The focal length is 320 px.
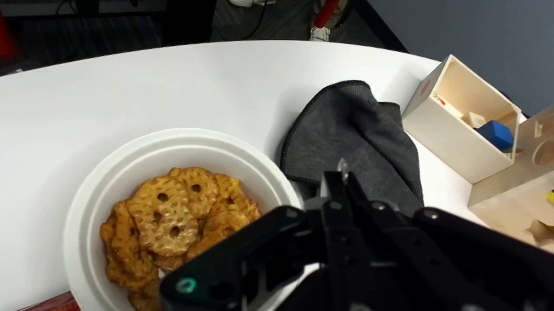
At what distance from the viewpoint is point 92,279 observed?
17.7 cm

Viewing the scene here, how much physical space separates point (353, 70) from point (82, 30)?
3.784 ft

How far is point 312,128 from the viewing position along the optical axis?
340 mm

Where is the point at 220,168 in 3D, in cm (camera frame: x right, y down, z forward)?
(-4.9, 0.9, 26.1)

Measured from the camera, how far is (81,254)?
7.03 inches

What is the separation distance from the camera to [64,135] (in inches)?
10.49

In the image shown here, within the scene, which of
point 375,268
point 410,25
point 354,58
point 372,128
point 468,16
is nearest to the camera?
point 375,268

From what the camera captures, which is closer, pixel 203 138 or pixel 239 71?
pixel 203 138

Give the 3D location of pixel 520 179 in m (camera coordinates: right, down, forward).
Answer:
(0.270, 0.025, 0.356)

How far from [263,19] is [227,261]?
1741mm

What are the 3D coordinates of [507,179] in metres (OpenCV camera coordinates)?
(0.269, 0.026, 0.376)

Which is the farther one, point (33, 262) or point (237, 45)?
point (237, 45)

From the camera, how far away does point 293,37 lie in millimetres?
1678

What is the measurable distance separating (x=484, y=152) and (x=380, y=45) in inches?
68.74

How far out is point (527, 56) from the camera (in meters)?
1.394

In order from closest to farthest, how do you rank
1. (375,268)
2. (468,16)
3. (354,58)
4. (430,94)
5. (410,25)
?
1. (375,268)
2. (430,94)
3. (354,58)
4. (468,16)
5. (410,25)

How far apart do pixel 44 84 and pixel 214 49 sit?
176 millimetres

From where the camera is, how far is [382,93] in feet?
1.512

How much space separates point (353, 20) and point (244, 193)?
199.5 cm

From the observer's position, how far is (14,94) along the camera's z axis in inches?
10.57

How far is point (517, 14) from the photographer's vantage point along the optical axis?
1387 mm

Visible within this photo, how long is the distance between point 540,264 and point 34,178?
0.303 metres

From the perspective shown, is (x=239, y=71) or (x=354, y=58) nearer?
(x=239, y=71)
